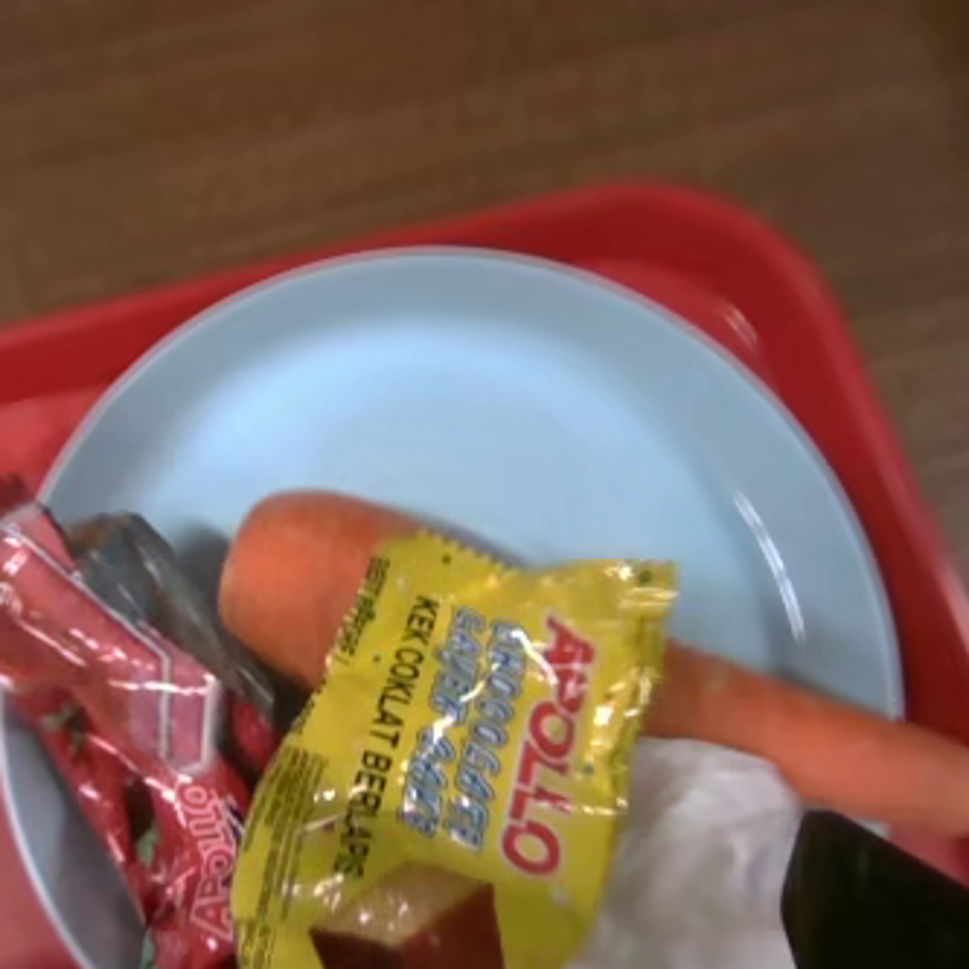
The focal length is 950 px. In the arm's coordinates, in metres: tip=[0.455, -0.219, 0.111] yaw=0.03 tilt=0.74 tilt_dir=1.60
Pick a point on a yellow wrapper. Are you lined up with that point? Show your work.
Yellow wrapper: at (440, 790)
Going straight down, the gripper lands at: (355, 843)
Gap right in the picture ≈ 0.012 m
Gap up in the picture ≈ 0.008 m
Picture right, in the arm's axes = (cos(yaw), sin(yaw)) = (cos(0.03), sin(0.03)) = (1.000, 0.030)
Picture up, in the arm's axes = (-sin(yaw), cos(yaw)) = (-0.030, 1.000)
Move = gap right × picture right + gap up × picture up = 0.012 × (1.000, 0.030) + 0.008 × (-0.030, 1.000) = (0.012, 0.008) m
New position = tip + move = (0.455, -0.219) + (0.012, 0.008) = (0.467, -0.211) m
Distance to move = √(0.012² + 0.008²) = 0.014 m
Lined up (within 0.02 m)? 0.014 < 0.02, so yes
